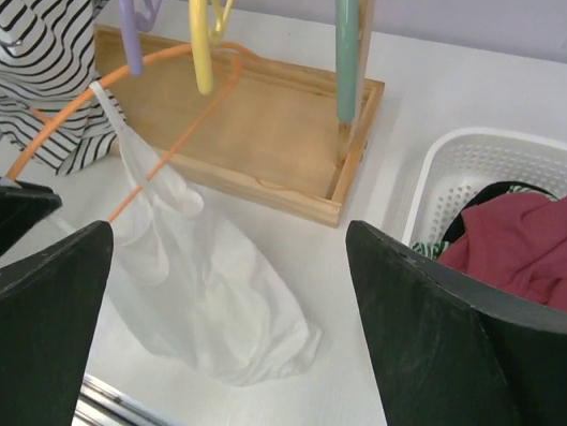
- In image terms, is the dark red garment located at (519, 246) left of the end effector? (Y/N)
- N
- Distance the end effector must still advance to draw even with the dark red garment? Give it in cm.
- Approx. 14.9 centimeters
